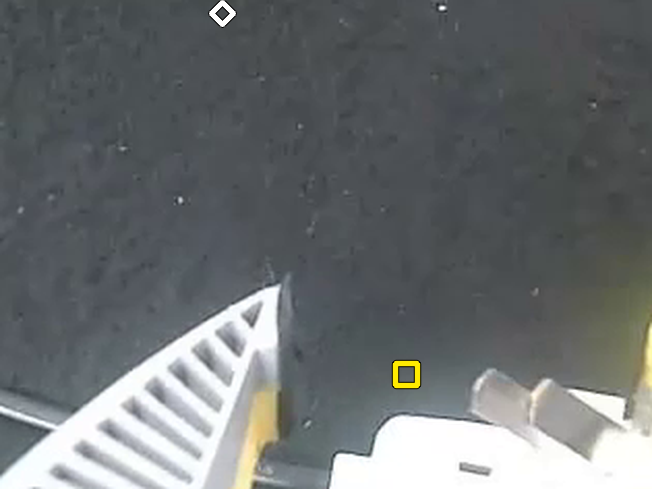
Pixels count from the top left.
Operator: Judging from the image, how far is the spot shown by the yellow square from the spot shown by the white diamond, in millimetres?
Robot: 102 mm
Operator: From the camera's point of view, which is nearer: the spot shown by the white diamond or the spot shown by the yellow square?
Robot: The spot shown by the yellow square
